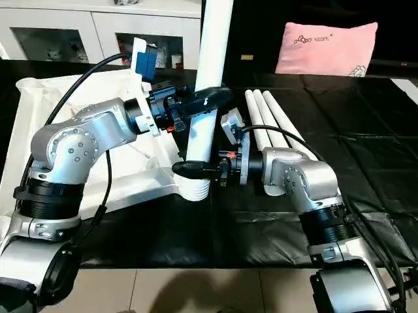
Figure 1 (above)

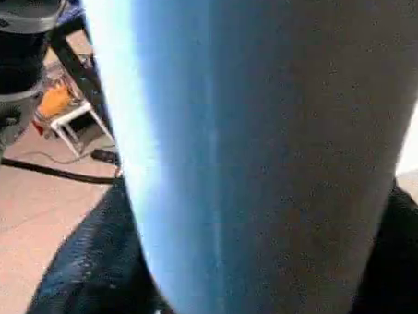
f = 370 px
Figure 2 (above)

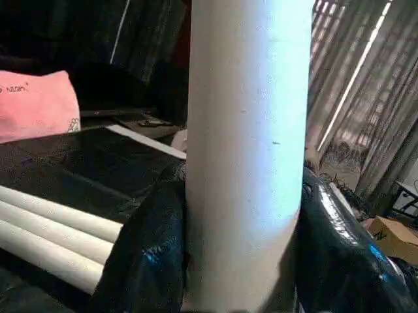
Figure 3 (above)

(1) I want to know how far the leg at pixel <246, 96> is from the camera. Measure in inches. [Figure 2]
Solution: 1.6
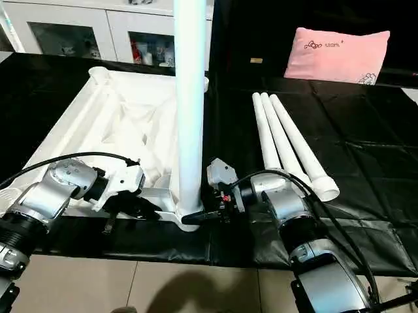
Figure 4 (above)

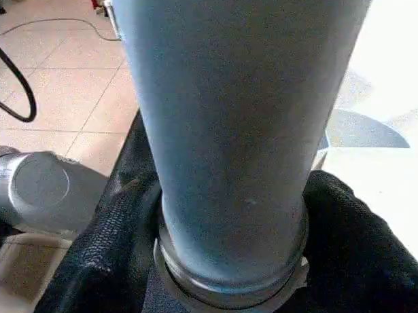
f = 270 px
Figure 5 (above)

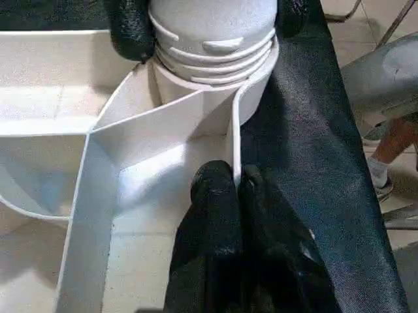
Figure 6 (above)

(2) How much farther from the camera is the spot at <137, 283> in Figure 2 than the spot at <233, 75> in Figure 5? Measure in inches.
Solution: 0.9
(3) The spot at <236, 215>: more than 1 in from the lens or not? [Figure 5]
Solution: Yes.
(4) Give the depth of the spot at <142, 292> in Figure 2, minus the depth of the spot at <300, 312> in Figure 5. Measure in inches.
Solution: -2.7
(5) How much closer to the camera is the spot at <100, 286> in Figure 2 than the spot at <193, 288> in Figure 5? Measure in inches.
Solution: 0.8
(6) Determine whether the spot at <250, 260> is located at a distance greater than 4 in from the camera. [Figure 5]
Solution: No.
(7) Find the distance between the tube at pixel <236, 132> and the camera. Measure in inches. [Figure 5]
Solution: 2.1
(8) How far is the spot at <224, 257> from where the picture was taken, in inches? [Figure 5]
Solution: 3.0
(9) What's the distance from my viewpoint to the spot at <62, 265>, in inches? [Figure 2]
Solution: 2.7
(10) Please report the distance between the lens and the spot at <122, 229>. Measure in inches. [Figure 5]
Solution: 2.9
